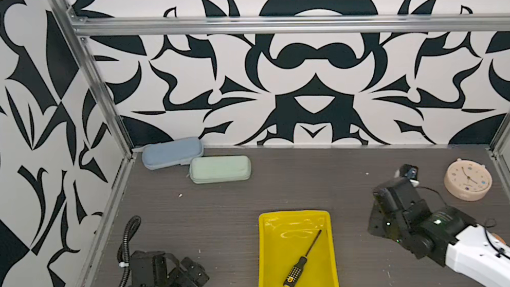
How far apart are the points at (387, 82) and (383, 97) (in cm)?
5.1
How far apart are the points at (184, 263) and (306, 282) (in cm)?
29.7
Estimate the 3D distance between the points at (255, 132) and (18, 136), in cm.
62.8
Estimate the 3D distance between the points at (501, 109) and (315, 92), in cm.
56.3
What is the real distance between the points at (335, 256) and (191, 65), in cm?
63.5
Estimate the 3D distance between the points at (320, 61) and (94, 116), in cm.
65.3
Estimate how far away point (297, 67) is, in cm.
106.6
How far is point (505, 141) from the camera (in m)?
1.223
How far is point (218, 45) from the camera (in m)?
1.016
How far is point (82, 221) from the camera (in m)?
1.037
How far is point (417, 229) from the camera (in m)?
0.588
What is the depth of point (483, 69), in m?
1.074
